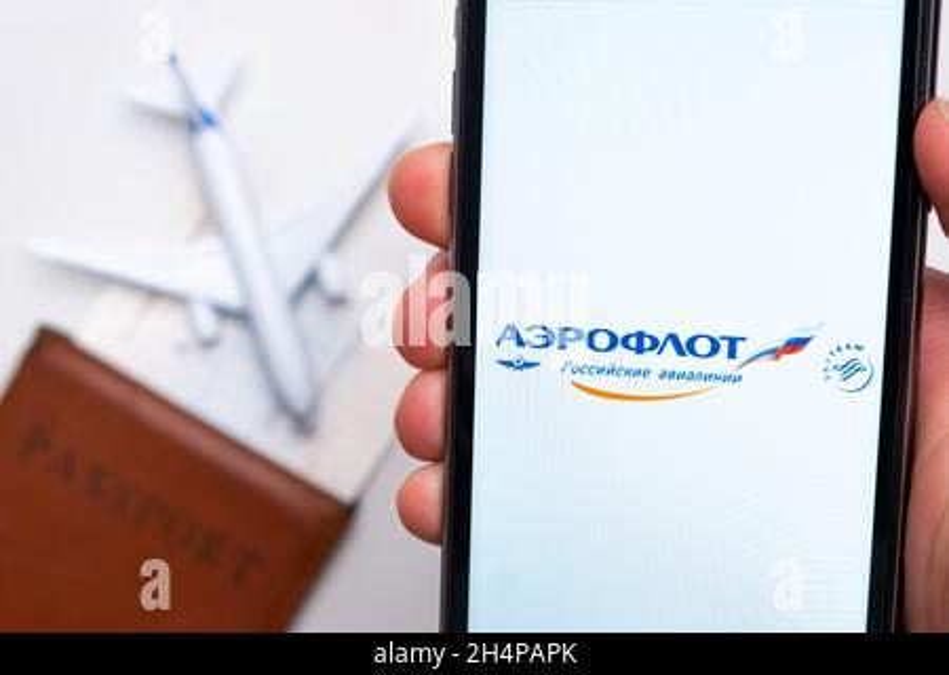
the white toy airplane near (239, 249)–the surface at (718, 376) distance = 15.4 cm
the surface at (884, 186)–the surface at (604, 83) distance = 7.2 cm
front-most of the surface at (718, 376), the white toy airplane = the surface at (718, 376)
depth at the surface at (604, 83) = 39.4 cm
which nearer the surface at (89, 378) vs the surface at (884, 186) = the surface at (884, 186)
